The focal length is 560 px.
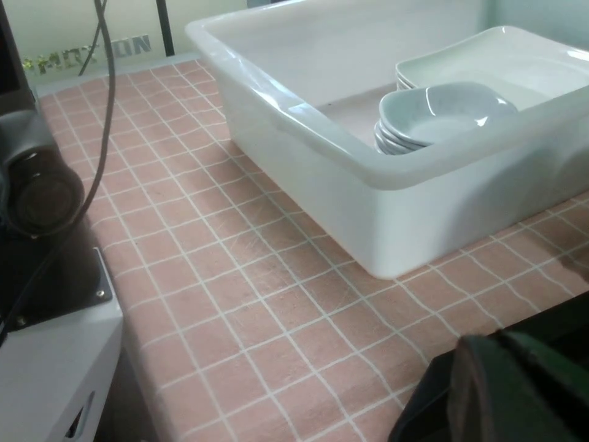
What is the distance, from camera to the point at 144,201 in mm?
647

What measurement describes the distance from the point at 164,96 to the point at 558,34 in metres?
0.57

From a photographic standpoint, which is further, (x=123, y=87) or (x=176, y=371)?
(x=123, y=87)

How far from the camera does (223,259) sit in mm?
559

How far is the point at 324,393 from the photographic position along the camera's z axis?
1.412ft

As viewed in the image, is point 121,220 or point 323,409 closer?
point 323,409

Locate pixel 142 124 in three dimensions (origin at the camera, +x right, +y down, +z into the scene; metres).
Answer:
(-0.218, -0.137, 0.798)

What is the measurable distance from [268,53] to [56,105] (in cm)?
36.7

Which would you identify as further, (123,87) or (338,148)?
(123,87)

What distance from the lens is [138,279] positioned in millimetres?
542

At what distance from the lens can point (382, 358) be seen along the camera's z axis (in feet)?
1.49

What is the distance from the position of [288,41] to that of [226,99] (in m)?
0.11

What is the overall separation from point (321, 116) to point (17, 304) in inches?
11.64

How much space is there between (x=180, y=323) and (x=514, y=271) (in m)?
0.31

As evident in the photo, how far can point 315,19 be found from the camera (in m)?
0.71

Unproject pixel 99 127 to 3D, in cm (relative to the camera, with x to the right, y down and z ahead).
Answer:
(-27.8, -13.3, 79.7)

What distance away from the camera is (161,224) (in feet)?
2.00

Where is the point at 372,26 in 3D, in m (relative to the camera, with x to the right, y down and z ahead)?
(0.104, -0.259, 0.748)

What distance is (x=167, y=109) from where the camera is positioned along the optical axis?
2.736ft

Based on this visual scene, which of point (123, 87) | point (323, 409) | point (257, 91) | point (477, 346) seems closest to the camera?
point (477, 346)

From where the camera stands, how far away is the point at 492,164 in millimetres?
480

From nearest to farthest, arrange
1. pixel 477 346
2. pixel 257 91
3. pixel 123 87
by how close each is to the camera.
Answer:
pixel 477 346, pixel 257 91, pixel 123 87

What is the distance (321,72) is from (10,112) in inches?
17.01
